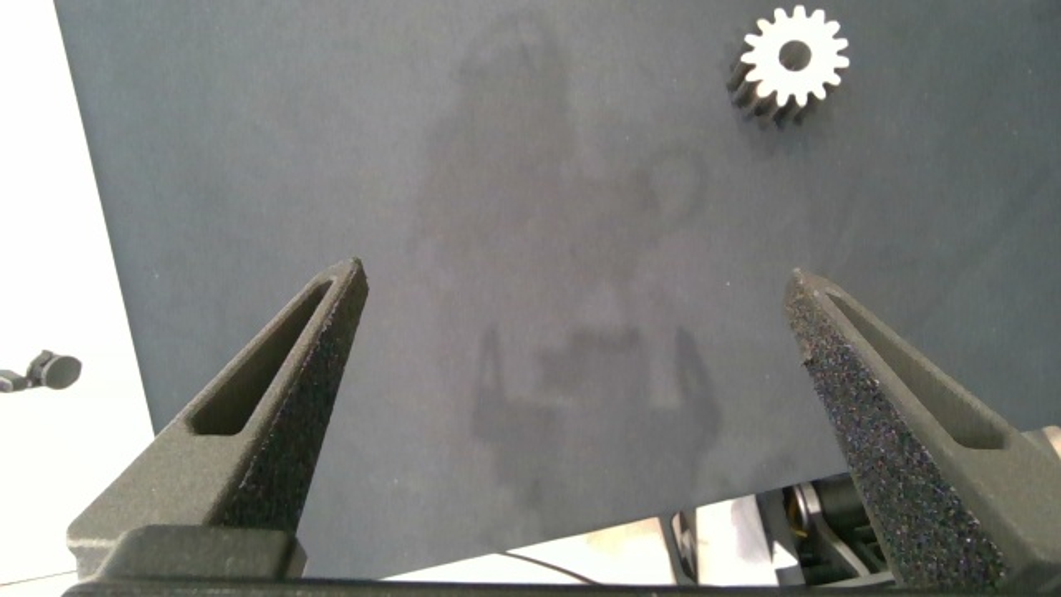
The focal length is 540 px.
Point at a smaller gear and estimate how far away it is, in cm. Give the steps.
Position in the image: (789, 63)
Edge pixels: (746, 47), (840, 81)
Size in the image = √((840 − 746)² + (81 − 47)²) = 100 px
Physical size ≈ 4.8 cm
Distance from the camera = focal length × physical size / size in the image = 540 × 4.8 / 100 = 25.9 cm
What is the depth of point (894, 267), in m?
0.29
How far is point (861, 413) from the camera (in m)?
0.10
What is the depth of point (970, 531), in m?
0.07
